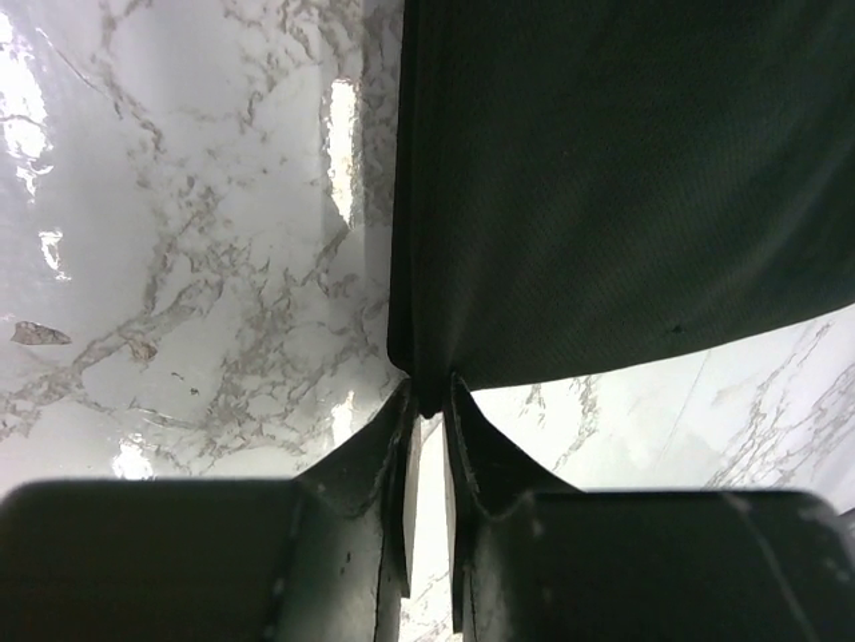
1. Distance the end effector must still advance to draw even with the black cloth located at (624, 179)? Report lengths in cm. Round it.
4 cm
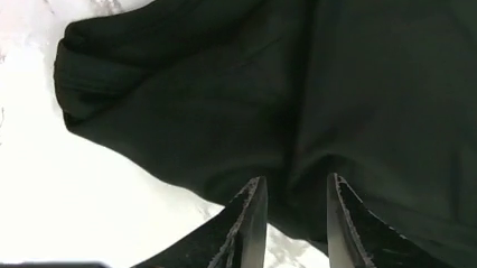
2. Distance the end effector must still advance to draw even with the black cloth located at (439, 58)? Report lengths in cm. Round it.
9 cm
